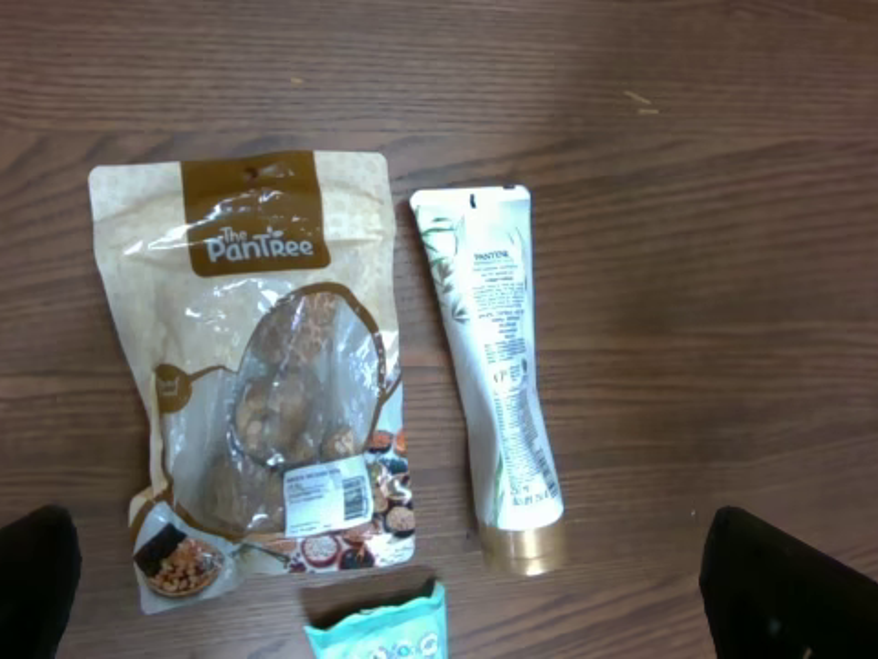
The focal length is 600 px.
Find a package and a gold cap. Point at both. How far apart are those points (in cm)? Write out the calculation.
Package: at (246, 244), depth ≈ 29.6 cm
Gold cap: at (522, 551), depth ≈ 31.1 cm
Gap across the image ≈ 21.2 cm
Depth gap = 31.1 - 29.6 = 1.5 cm
Straight-line distance = √(gap across the image² + depth gap²) = √(21.2² + 1.5²) = 21.3 cm
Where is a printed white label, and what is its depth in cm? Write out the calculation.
Pixel: (328, 487)
Edges: (285, 505), (369, 488)
Span in the image = √((369 - 285)² + (505 - 488)²) = 86 px
Actual span ≈ 4.6 cm
Distance = focal length · actual span / span in the image = 600 · 4.6 / 86 = 32.1 cm
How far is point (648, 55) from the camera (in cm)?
36.9
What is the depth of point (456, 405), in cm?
35.2
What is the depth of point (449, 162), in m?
0.345
